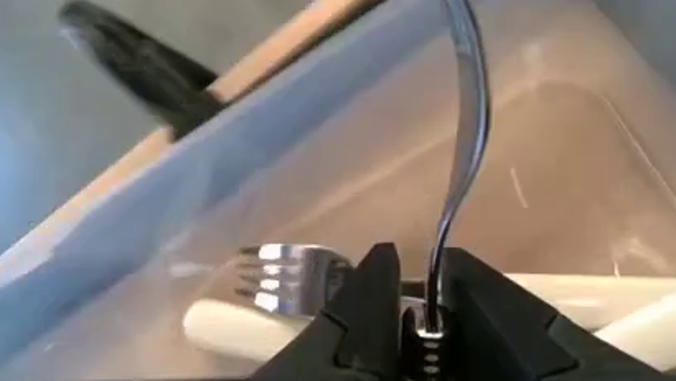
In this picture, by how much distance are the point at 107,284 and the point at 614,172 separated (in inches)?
8.15

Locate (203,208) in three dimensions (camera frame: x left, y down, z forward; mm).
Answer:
(54, 7, 224)

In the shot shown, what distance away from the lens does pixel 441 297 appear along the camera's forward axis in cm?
9.5

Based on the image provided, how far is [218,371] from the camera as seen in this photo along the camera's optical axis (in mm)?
214

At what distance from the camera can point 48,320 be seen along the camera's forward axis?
0.803 ft

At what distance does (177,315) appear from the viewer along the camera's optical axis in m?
0.23

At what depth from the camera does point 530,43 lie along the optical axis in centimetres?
18.8

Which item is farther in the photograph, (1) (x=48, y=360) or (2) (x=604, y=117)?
(1) (x=48, y=360)

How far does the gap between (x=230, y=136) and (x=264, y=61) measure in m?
0.03

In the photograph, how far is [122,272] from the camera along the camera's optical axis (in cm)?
23.6

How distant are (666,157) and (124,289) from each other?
21.6 cm

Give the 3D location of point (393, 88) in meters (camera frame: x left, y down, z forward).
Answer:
(-0.022, -0.039, 0.204)

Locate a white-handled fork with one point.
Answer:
(472, 99)

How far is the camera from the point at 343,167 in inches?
8.17

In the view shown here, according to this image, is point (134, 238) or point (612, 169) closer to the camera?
point (612, 169)

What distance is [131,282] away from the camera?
235 mm

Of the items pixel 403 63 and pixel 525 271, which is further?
pixel 403 63

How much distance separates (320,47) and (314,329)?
0.16 m
